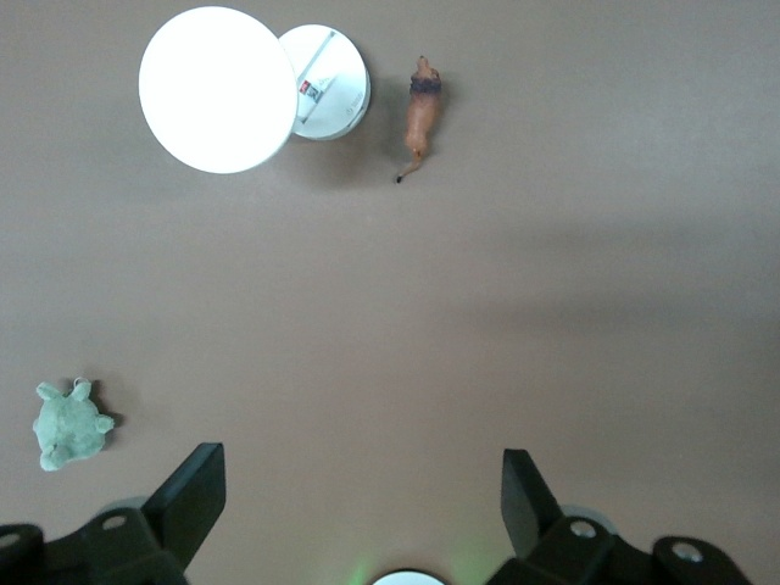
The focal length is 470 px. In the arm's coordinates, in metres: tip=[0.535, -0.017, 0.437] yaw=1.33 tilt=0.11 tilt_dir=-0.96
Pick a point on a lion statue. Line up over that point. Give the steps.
Lion statue: pixel (421, 112)
Spot straight below the gripper: (409, 288)
Offset right in the image ≈ 0.017 m
Offset up in the image ≈ 0.198 m
Image right, in the arm's axes = (cos(yaw), sin(yaw)) = (cos(1.33), sin(1.33)) = (0.238, 0.971)
Image up, in the arm's axes = (-sin(yaw), cos(yaw)) = (-0.971, 0.238)
Move = offset right * image right + offset up * image up = 0.017 * (0.238, 0.971) + 0.198 * (-0.971, 0.238) = (-0.188, 0.064) m
Goal = tip + move = (0.535, -0.017) + (-0.188, 0.064) = (0.347, 0.047) m
Length of the move = sqrt((-0.188)^2 + 0.064^2) = 0.199 m
Already lined up (within 0.02 m)? 0.199 >= 0.02, so no
